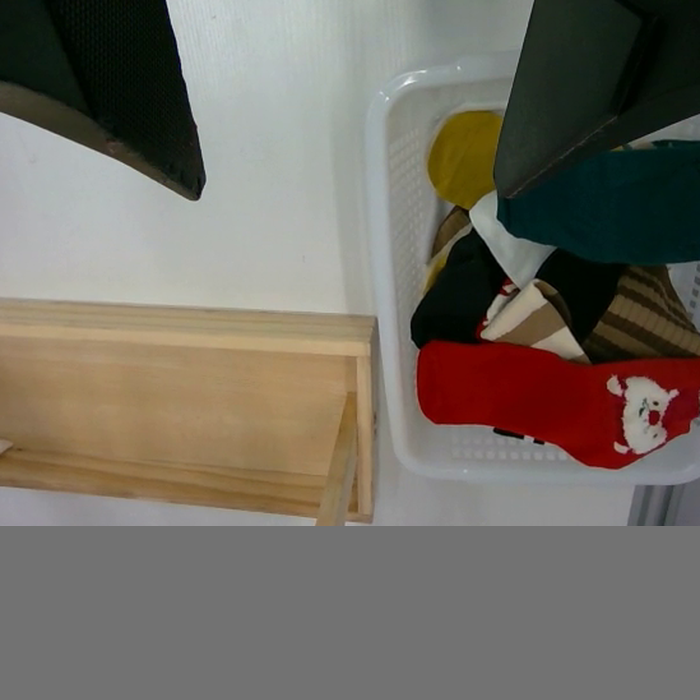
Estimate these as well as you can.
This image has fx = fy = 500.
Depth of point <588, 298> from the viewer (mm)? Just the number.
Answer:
371
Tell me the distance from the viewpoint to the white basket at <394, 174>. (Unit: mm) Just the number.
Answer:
358
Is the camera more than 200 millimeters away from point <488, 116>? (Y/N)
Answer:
Y
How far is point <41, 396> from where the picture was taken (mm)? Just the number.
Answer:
612
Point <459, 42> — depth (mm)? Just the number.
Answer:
394
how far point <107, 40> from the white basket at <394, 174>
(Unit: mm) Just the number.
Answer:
280
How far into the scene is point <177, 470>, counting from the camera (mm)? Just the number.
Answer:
616
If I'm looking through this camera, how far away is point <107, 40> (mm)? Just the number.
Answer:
90
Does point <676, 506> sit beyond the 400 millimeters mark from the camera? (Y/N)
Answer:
Y
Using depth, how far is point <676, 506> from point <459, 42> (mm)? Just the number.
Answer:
586
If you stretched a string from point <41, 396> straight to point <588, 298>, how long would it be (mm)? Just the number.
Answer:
621
